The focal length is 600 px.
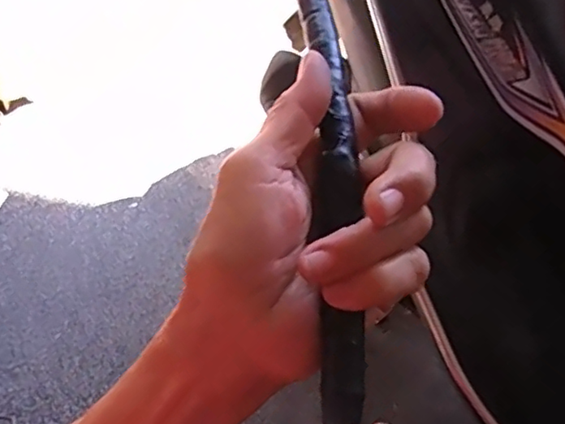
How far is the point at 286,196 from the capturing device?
0.743ft

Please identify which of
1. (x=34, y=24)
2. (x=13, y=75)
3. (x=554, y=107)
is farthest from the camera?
(x=34, y=24)

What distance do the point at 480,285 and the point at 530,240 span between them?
0.195 ft

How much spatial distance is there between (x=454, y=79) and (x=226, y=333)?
0.521 m

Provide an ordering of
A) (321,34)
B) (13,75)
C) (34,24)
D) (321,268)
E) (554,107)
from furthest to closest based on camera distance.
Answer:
(34,24)
(13,75)
(554,107)
(321,34)
(321,268)

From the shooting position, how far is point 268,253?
219 mm

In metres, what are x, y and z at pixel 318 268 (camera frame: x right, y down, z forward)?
(0.013, 0.020, 0.216)

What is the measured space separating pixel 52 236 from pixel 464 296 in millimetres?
758

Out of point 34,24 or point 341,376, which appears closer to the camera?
point 341,376

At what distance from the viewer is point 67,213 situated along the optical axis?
1.091 meters

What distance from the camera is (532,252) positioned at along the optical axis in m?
0.567

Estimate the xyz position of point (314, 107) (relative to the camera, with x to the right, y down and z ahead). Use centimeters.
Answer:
(1.2, -4.1, 24.1)

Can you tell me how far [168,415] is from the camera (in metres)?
0.243

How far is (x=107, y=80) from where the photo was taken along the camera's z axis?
1558 millimetres

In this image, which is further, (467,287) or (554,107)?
(467,287)

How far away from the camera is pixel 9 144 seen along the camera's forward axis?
49.82 inches

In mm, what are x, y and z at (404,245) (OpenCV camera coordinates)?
(45, 13, 226)

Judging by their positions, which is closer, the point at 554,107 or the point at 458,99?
the point at 554,107

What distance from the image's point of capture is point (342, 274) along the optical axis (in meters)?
0.218

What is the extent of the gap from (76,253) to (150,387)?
33.30 inches

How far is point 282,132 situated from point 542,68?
34.5 cm

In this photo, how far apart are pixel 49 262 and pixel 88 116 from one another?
0.499 meters

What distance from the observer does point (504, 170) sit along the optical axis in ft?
1.881
